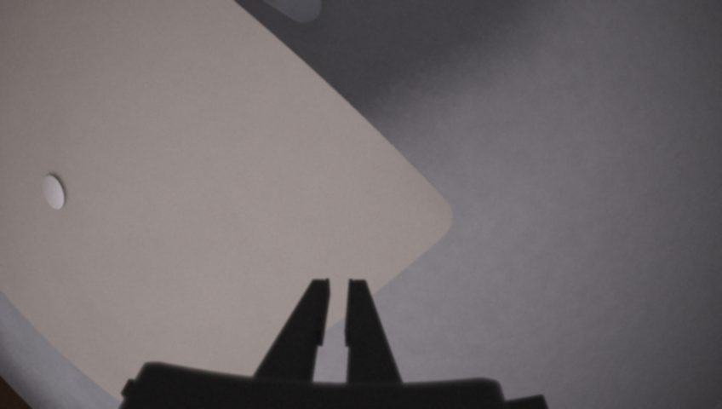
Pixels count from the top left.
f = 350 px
(1) Depth to the coin located at (54, 191), please.
(A) 163mm
(B) 238mm
(C) 348mm
(D) 111mm
Solution: (A)
(2) Tell me which of the spot at pixel (401, 287) and the spot at pixel (195, 366) sits nearer to the lens.
(A) the spot at pixel (401, 287)
(B) the spot at pixel (195, 366)
Solution: (B)
(3) Distance of the spot at pixel (600, 28) from the lens?
(A) 1545mm
(B) 754mm
Solution: (B)
(4) How far is the spot at pixel (598, 108) from where the picture was taken?
(A) 1846mm
(B) 846mm
Solution: (B)
(5) Please tell me the depth of the spot at pixel (203, 75) as seen from the camera.
(A) 83mm
(B) 241mm
(C) 141mm
(D) 49mm
Solution: (C)
(6) the camera and the spot at pixel (610, 302) more than 2000mm apart?
(A) Yes
(B) No
Solution: (B)
